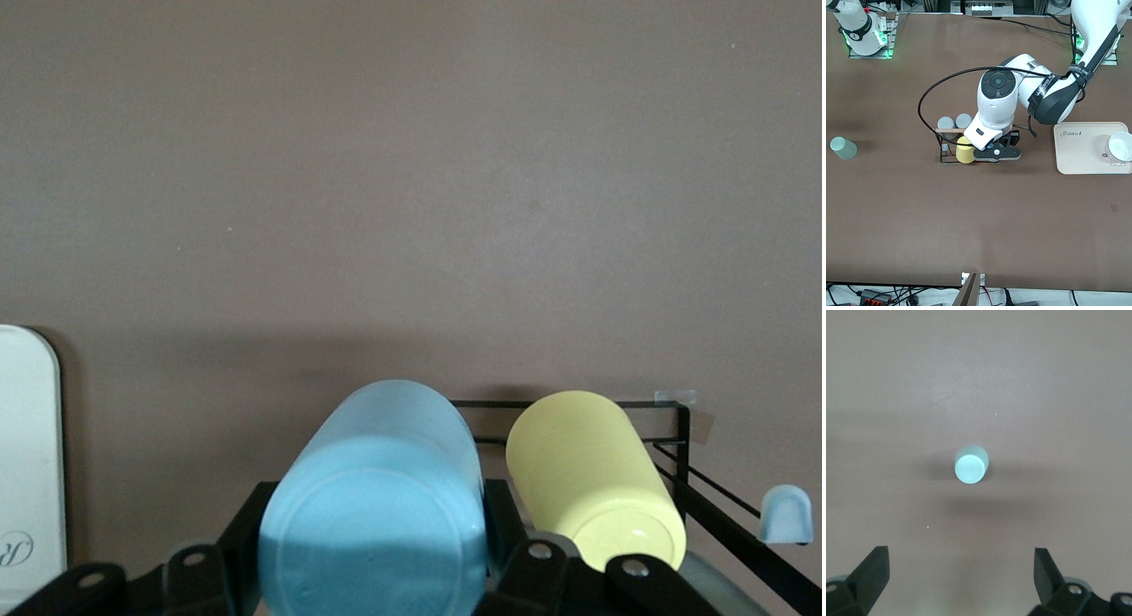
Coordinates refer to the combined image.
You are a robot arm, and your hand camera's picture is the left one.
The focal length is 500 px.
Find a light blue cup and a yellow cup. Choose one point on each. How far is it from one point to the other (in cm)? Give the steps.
Light blue cup: at (372, 513), depth ≈ 12.7 cm
Yellow cup: at (591, 474), depth ≈ 21.8 cm
Offset in the image plane ≈ 9.1 cm
Depth offset = 21.8 − 12.7 = 9.1 cm
Distance = √(offset in the image plane² + depth offset²) = √(9.1² + 9.1²) = 12.9 cm
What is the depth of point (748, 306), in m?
0.362
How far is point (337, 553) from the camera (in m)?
0.126
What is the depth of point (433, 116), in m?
0.352
